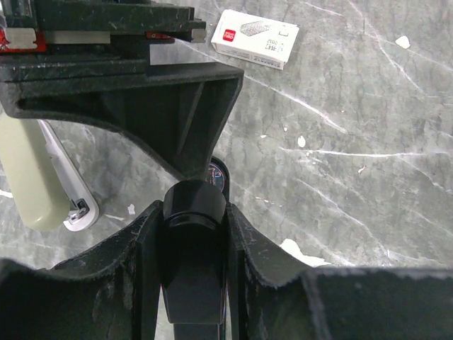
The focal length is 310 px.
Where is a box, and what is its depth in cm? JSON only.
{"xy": [252, 38], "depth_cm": 22.8}
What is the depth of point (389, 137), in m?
0.220
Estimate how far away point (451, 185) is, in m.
0.209
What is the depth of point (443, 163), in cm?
21.2
